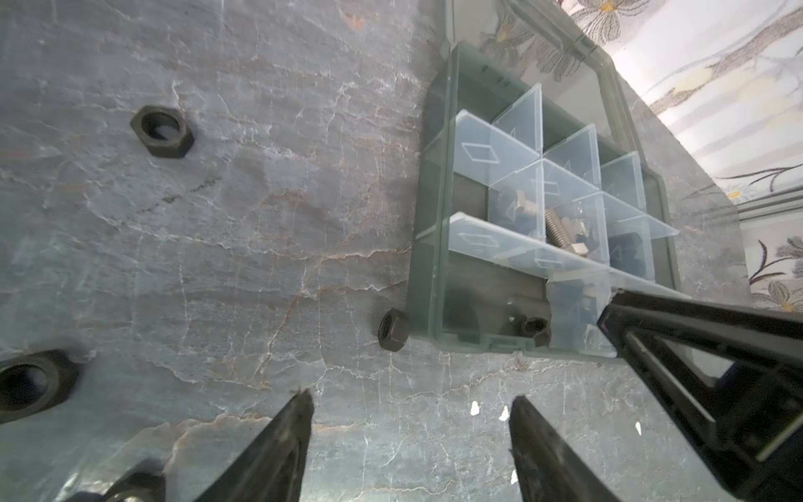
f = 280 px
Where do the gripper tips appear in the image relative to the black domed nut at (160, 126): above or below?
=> Below
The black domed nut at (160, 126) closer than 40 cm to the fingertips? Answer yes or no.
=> Yes
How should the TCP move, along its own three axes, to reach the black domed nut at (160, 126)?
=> 12.6 cm left, then 7.5 cm up, then 9.4 cm forward
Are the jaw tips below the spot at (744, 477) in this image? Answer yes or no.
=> No
